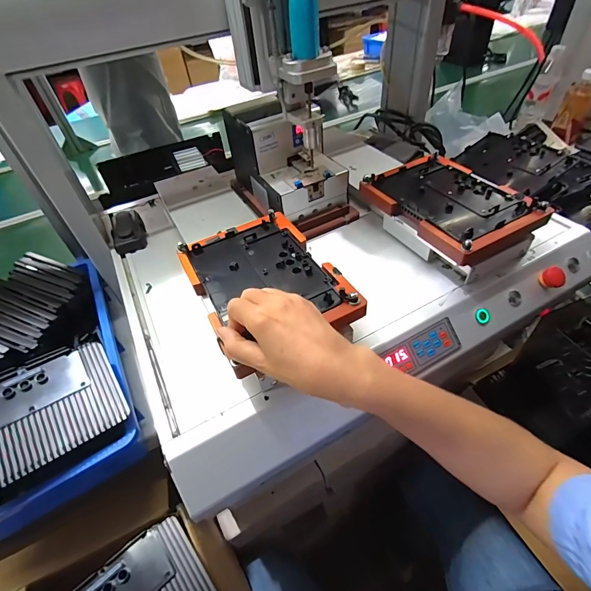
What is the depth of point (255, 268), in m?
0.418
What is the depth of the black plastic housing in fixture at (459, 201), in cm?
50.8
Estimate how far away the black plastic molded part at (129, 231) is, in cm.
60.7
